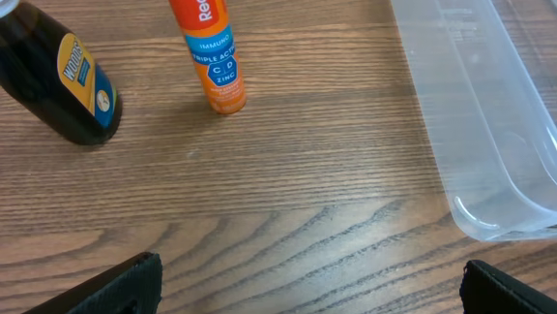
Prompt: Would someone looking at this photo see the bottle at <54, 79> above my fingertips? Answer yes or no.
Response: yes

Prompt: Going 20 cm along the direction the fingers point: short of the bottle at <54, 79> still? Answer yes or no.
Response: no

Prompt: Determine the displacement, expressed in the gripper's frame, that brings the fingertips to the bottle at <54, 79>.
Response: left: 13.5 cm; up: 3.8 cm; forward: 9.5 cm

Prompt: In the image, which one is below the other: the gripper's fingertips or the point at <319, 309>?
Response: the point at <319, 309>

